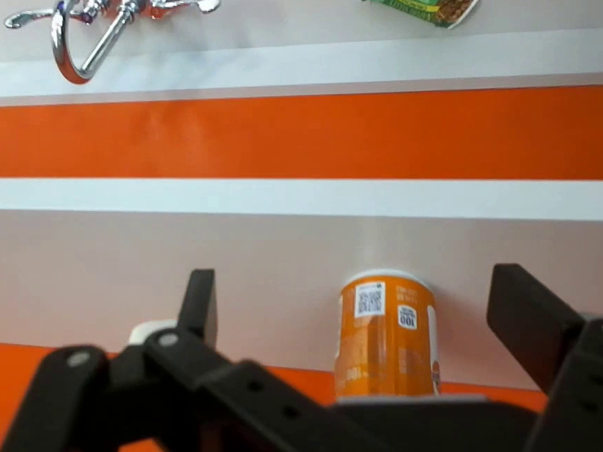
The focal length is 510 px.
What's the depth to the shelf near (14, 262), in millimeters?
Approx. 340mm
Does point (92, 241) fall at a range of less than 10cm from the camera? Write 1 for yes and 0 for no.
0
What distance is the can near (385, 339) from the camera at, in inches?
Approx. 10.7in
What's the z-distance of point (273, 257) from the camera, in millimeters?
Approx. 304mm
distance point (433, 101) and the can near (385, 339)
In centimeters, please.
Approx. 46.9cm
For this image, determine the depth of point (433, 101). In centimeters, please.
Approx. 66.7cm
